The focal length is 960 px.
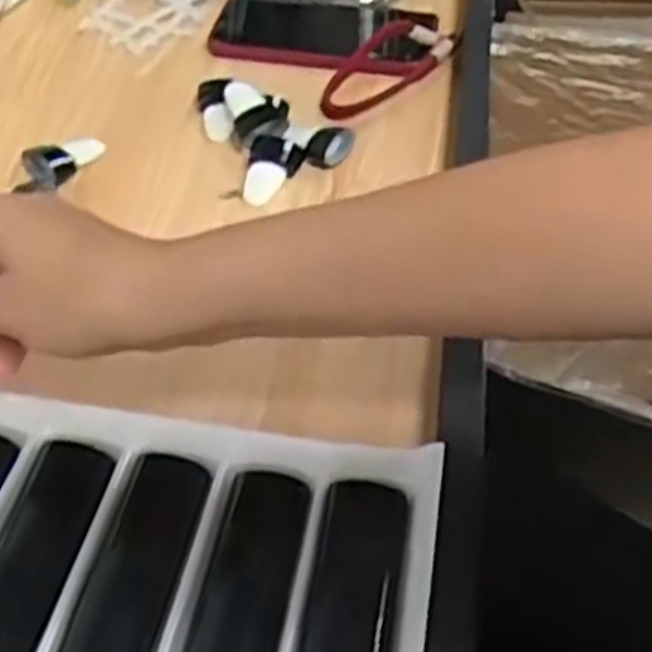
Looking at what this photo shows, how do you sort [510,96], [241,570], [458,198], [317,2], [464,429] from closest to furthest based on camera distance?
[458,198], [241,570], [464,429], [317,2], [510,96]

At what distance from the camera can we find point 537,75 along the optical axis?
0.83 m

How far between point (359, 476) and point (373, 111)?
292 millimetres

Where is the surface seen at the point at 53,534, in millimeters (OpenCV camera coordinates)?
(-116, 88, 423)

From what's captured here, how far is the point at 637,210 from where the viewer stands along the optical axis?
13.36 inches

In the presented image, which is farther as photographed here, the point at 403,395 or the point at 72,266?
the point at 403,395

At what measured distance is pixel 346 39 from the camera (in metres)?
0.77

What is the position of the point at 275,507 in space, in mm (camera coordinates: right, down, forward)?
(-21, 77, 423)

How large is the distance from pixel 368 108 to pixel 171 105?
13.8 centimetres

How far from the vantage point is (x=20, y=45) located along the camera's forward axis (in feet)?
2.31

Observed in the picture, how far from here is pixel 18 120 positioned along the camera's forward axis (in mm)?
639

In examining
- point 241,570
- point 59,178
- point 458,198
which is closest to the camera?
point 458,198

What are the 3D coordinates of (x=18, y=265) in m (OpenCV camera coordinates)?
(-0.120, -0.024, 0.380)

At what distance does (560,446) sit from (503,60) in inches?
14.73

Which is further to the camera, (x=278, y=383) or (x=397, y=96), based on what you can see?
(x=397, y=96)

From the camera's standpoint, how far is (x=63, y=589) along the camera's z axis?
408 mm

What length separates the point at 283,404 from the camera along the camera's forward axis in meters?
0.49

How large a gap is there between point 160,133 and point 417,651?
15.71 inches

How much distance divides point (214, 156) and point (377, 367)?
0.22 metres

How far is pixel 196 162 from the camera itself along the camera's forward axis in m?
0.63

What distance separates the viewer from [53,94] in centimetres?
66.9

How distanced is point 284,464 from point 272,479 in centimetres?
1.3

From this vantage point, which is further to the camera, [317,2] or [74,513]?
[317,2]
